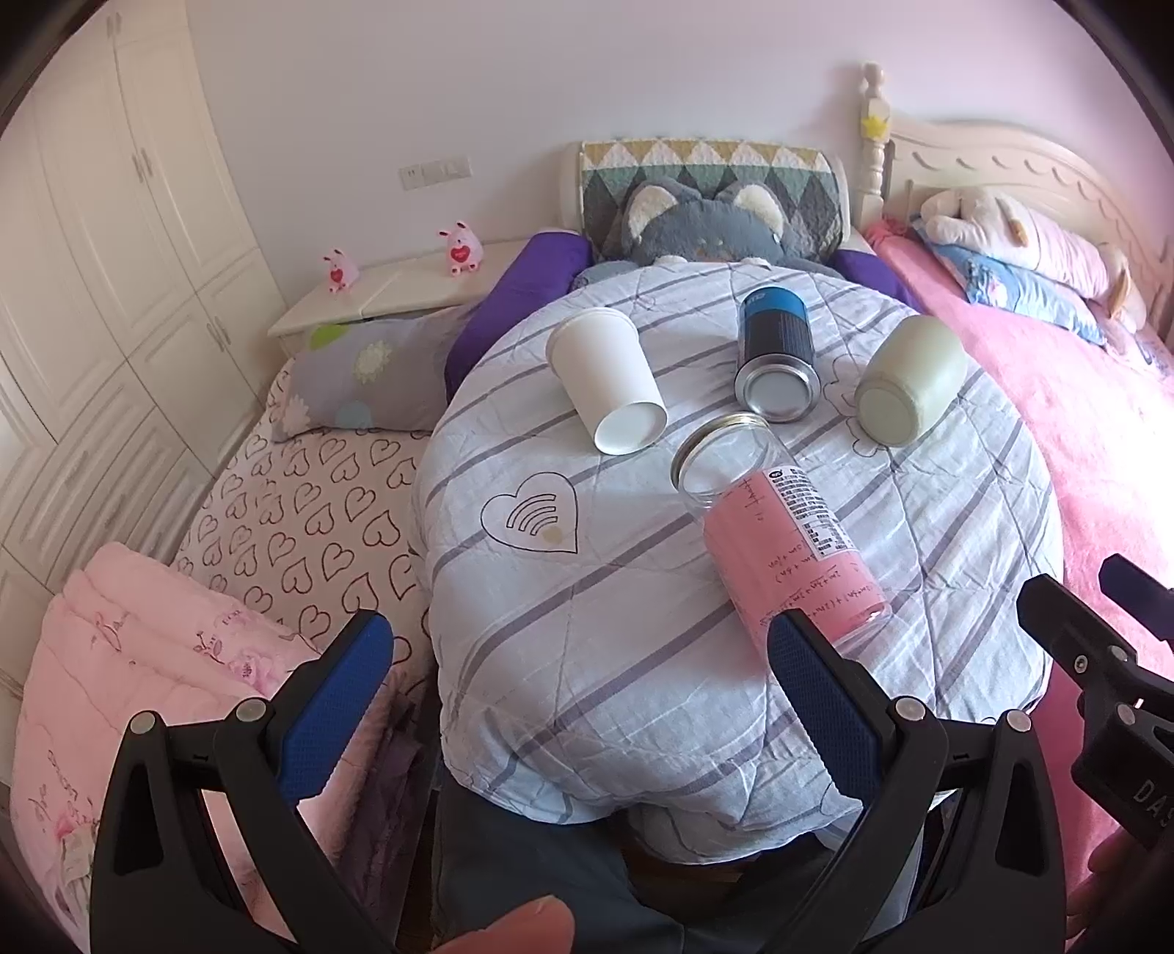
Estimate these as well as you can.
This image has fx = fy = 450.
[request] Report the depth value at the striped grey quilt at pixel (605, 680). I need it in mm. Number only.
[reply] 217
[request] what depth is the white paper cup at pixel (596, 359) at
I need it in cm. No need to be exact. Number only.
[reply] 30
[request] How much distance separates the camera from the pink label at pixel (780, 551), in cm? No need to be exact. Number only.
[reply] 19
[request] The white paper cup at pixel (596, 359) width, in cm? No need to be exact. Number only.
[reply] 6
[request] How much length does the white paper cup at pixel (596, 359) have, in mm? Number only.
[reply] 108
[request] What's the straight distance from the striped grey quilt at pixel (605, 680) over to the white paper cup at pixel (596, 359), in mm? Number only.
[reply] 204
